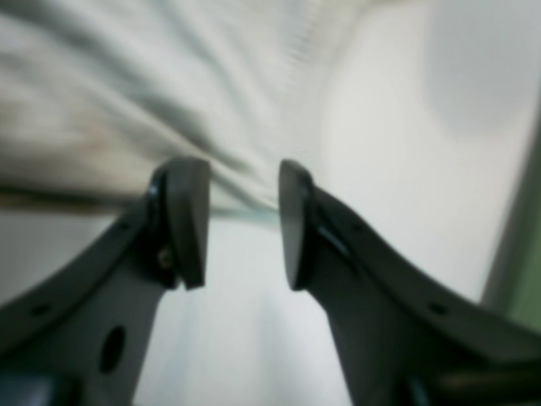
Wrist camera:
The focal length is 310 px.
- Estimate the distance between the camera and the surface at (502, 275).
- 21.4 centimeters
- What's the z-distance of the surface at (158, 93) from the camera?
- 16.7 centimeters
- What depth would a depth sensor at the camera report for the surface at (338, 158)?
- 19.2 centimeters
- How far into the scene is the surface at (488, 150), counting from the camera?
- 21.3 centimeters
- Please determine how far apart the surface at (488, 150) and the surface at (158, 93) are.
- 21.0 centimeters
